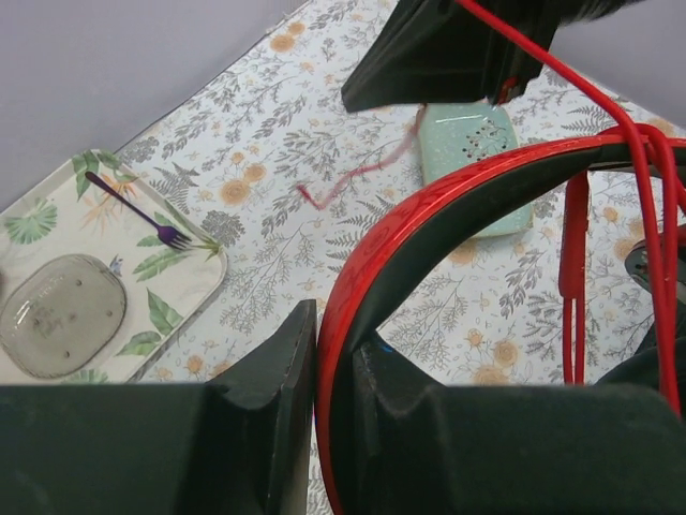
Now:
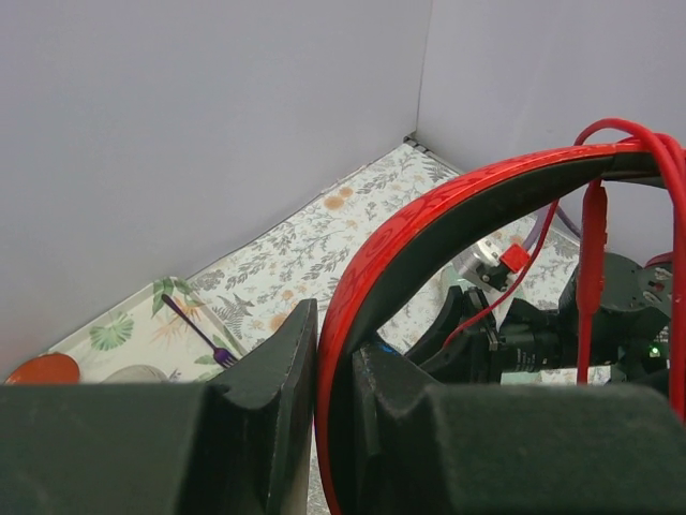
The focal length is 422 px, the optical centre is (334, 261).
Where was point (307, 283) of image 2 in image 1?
[259, 142]
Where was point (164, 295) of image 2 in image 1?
[89, 173]
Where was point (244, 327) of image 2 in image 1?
[191, 200]
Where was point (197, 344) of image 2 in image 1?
[137, 225]
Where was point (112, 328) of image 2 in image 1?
[31, 218]
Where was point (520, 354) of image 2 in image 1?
moved
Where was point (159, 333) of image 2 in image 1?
[89, 217]
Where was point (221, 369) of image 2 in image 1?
[169, 249]
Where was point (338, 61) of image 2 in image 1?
out of view
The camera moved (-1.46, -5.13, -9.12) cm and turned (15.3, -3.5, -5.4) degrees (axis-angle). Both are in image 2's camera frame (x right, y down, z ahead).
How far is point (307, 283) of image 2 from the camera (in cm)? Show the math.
In image 1: (259, 142)
Lens distortion: small
With the camera's turn undone = (259, 142) rotated by (-15.3, 3.5, 5.4) degrees = (294, 253)
Shift in y = 253 - 283 = -30 px
Pixels from centre = 253 - 261 = -8 px
Depth = (focal length * move down - pixels from centre * move ahead) / shift = (422 * (-5.13) - (-8) * (-9.12)) / (-30) = (-2164.86 - 72.96) / (-30) = -2237.82 / (-30) = 74.6 cm
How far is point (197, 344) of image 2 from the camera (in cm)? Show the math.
In image 1: (137, 225)
Lens distortion: small
With the camera's turn undone = (137, 225) rotated by (-15.3, 3.5, 5.4) degrees = (165, 321)
Shift in x = 165 - 197 = -32 px
Pixels from centre = 165 - 334 = -169 px
Depth = (focal length * move right - pixels from centre * move ahead) / shift = (422 * (-1.46) - (-169) * (-9.12)) / (-32) = (-616.12 - 1541.28) / (-32) = -2157.4 / (-32) = 67.4 cm
